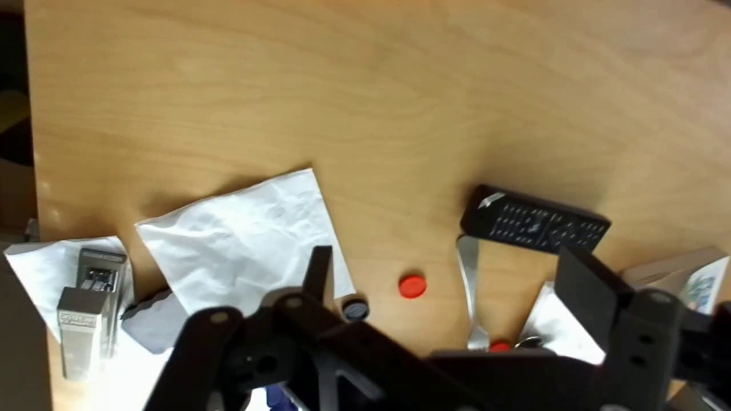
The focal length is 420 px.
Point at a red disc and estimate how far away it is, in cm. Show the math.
Pixel: (413, 286)
Edge pixels: (398, 291), (425, 280)
Apparent span = sqrt((425 - 398)^2 + (291 - 280)^2) = 29 px
Actual span: about 3.3 cm
Distance from the camera = focal length * actual span / apparent span = 420 * 3.3 / 29 = 47.8 cm
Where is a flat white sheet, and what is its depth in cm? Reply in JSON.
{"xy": [239, 234], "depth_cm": 40.0}
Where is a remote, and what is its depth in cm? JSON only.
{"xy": [534, 220], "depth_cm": 42.7}
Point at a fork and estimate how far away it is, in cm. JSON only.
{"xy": [471, 290], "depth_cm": 48.6}
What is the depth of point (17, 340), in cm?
95.0
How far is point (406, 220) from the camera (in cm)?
43.0
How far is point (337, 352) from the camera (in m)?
0.089
